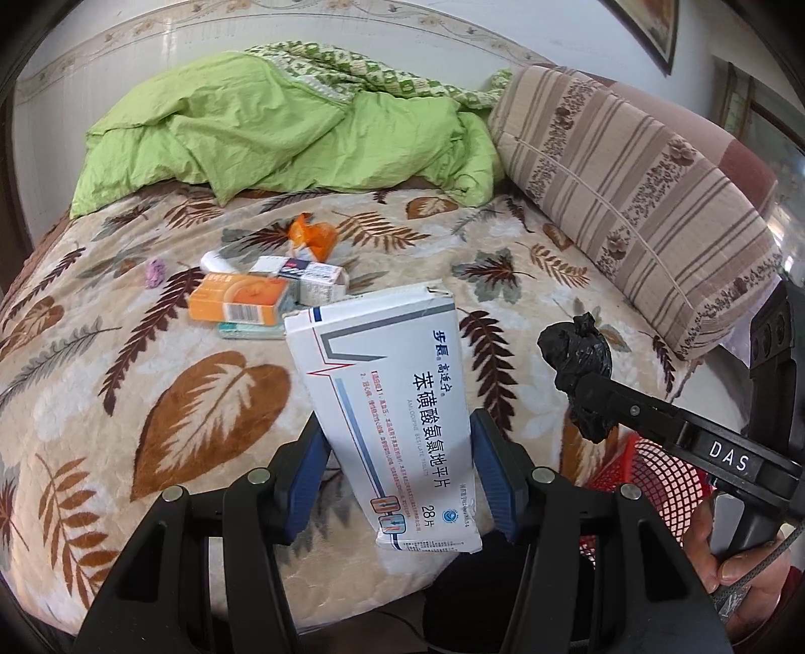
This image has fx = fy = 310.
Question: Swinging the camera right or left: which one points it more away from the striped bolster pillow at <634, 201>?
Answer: left

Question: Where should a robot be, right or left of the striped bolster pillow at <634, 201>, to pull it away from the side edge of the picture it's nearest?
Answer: left

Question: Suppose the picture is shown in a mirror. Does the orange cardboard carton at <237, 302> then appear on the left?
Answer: no

